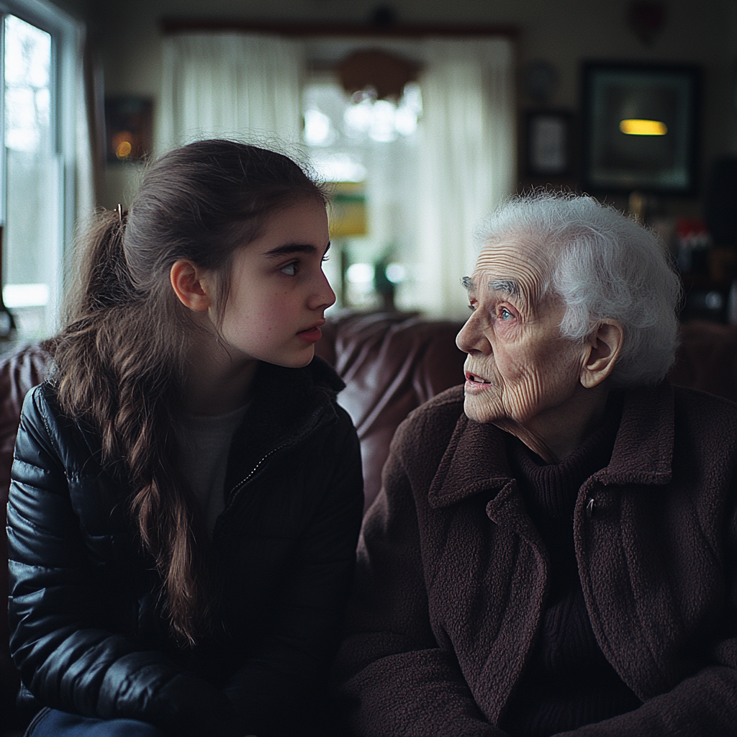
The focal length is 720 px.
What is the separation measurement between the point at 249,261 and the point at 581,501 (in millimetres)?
619

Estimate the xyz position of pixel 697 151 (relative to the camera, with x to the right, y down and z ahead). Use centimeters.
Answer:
(248, -164, 544)

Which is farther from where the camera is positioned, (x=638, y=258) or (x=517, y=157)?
(x=517, y=157)

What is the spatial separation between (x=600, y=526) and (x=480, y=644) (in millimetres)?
263

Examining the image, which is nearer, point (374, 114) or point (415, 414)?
point (415, 414)

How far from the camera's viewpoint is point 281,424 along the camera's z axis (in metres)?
1.19

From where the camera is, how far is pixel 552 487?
3.76 feet

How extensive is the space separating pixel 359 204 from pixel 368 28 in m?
1.35

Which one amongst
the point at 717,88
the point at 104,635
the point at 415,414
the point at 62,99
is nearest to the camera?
the point at 104,635

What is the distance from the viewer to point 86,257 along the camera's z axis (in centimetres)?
119

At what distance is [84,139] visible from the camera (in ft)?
14.5

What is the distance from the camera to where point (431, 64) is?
203 inches

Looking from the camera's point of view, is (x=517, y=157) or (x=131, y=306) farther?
(x=517, y=157)

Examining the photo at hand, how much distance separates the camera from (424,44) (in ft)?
17.0

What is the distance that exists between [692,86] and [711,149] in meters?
0.50

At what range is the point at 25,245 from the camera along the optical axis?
4.19 m

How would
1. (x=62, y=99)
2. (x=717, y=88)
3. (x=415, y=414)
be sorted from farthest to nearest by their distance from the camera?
1. (x=717, y=88)
2. (x=62, y=99)
3. (x=415, y=414)

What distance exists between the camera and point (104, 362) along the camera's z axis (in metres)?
1.13

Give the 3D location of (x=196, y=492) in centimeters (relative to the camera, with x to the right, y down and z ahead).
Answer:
(-28, 20, 119)

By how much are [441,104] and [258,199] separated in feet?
14.6

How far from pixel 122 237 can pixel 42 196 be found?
3.68m

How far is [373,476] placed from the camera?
4.88 ft

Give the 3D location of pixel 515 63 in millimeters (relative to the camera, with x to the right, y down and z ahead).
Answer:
(1081, -2239, 5293)
